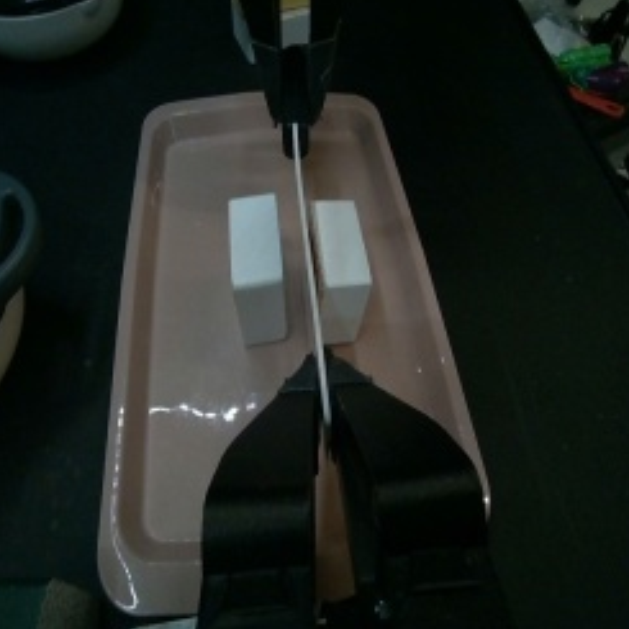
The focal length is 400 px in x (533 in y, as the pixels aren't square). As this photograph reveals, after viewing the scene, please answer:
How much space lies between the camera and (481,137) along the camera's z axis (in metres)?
0.282

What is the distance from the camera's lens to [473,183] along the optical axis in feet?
0.852

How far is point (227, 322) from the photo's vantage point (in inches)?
7.81

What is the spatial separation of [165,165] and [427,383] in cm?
17.9

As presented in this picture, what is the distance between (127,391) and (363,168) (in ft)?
0.552

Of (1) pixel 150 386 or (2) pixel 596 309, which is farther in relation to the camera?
(2) pixel 596 309

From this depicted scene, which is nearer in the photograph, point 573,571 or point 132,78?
point 573,571

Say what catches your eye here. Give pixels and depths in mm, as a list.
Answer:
- bowl [37, 8]: 256 mm
- table [537, 368]: 202 mm
- pink tray [165, 291]: 204 mm

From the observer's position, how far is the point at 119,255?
0.214 m

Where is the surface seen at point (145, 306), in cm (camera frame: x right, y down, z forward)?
(-8.1, -0.3, 19.3)

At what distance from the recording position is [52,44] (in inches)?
10.59

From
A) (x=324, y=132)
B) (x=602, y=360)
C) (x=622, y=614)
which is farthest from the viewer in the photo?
(x=324, y=132)

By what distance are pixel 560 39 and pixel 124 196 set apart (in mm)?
866

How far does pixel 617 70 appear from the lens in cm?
70.0

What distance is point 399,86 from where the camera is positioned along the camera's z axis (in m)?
0.303

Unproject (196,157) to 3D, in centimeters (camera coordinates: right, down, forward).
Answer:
(-7.3, -7.3, 24.8)

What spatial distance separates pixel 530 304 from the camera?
0.220 m

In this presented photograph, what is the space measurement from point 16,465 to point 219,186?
144 millimetres
